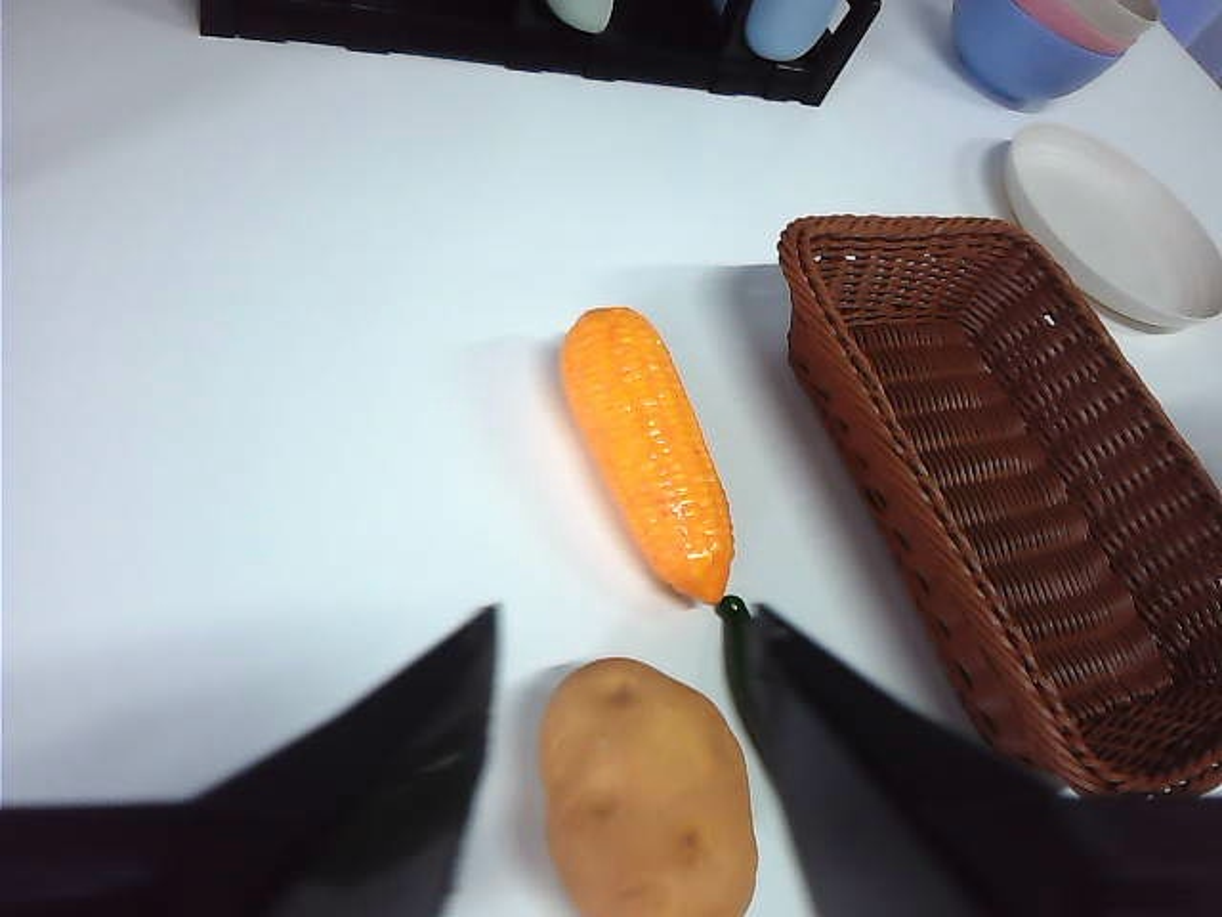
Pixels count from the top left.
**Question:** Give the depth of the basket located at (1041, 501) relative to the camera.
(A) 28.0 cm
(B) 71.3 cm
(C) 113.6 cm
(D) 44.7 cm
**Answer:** D

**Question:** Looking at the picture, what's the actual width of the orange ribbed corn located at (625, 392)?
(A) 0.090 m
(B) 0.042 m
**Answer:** B

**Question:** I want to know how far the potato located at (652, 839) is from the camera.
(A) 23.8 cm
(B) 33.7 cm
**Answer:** A

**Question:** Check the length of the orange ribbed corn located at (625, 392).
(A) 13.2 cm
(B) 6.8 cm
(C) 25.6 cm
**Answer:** A

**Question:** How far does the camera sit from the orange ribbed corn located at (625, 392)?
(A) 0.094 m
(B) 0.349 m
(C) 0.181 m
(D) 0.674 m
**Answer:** B

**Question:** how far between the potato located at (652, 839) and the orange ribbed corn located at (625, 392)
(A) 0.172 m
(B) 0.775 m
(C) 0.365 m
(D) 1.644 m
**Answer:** A

